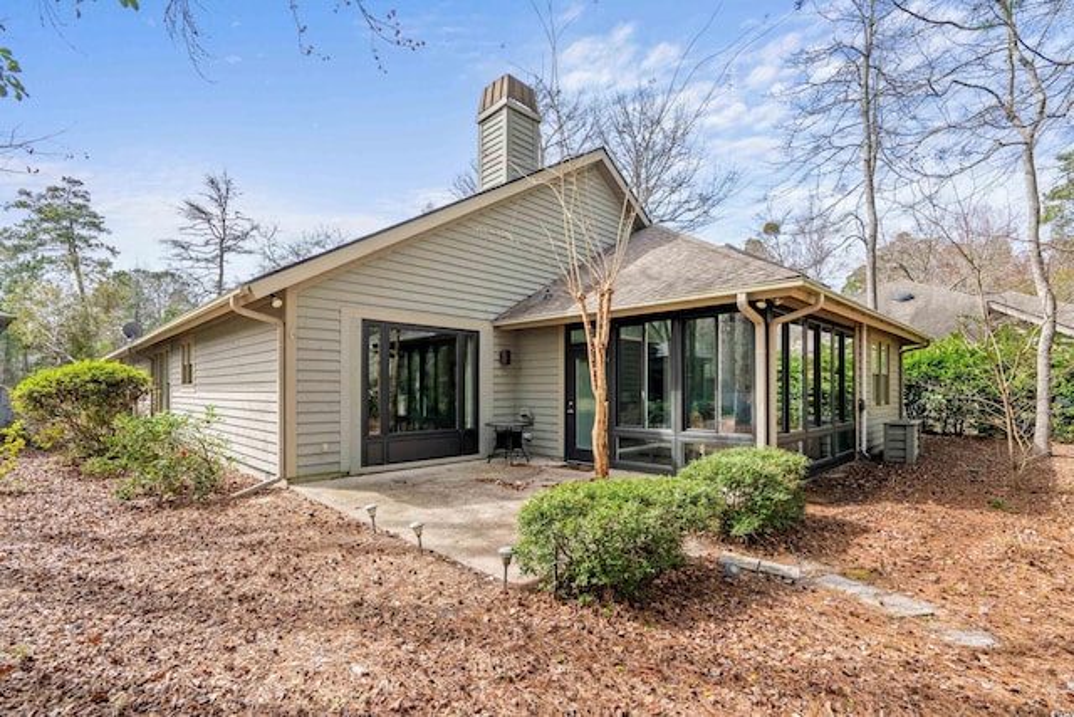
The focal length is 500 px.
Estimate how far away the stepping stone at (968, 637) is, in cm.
277.1
